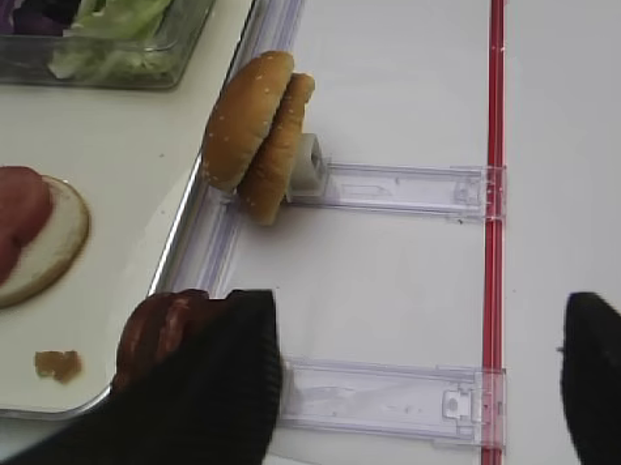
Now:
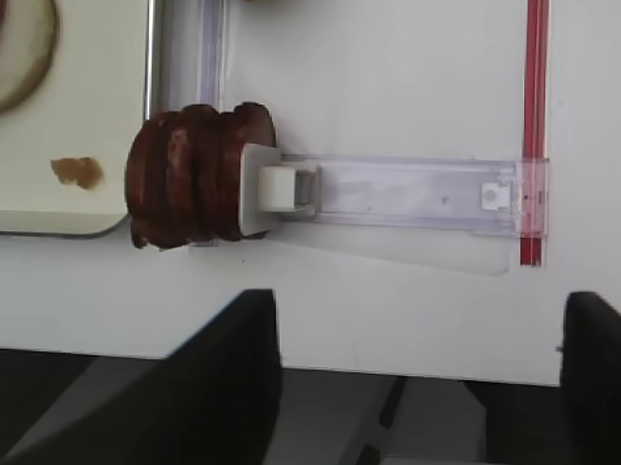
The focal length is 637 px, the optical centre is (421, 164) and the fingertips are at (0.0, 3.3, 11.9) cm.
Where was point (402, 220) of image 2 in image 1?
[365, 426]
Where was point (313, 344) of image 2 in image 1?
out of view
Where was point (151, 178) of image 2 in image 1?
[146, 333]
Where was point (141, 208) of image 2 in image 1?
[130, 358]
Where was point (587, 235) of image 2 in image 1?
[545, 449]
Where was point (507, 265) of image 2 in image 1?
out of view
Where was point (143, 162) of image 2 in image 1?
[142, 321]
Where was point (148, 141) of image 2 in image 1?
[151, 307]
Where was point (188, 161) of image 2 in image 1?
[183, 323]
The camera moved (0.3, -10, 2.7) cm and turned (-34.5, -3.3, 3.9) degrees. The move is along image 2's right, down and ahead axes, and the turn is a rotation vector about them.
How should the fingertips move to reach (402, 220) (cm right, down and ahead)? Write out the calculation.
In image 1: (365, 426)
Lens distortion: small
Corrected for the turn = (365, 426) rotated by (34.5, 3.3, -3.9) degrees = (409, 29)
Disparity in y = 29 − 220 = -191 px
Pixels from centre = 29 − 164 = -135 px
Depth = (focal length × move down − pixels from centre × move ahead) / disparity = (637 × (-10) − (-135) × 2.7) / (-191) = (-6370 − (-364.5)) / (-191) = -6005.5 / (-191) = 31.4 cm
Right of the camera = (x − centre x) × depth / focal length = (402 − 421) × 31.4 / 637 = -0.9 cm
Down from the camera = (y − centre y) × depth / focal length = (220 − 164) × 31.4 / 637 = 2.8 cm
Offset = (right, down, depth) − fingertips = (-0.9, 2.8, 31.4) − (0.0, 3.3, 11.9) = (-0.9, -0.5, 19.5) cm
Between the fingers? no
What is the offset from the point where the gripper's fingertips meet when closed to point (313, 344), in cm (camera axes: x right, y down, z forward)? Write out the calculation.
In image 1: out of view, so can't triangulate
Depth by eye ≈ 31.6 cm
Right of the camera = (x − centre x) × depth / focal length = (313 − 421) × 31.6 / 637 = -5.4 cm
Down from the camera = (y − centre y) × depth / focal length = (344 − 164) × 31.6 / 637 = 8.9 cm
Offset = (right, down, depth) − fingertips = (-5.4, 8.9, 31.6) − (0.0, 3.3, 11.9) = (-5.4, 5.6, 19.7) cm
Between the fingers? no
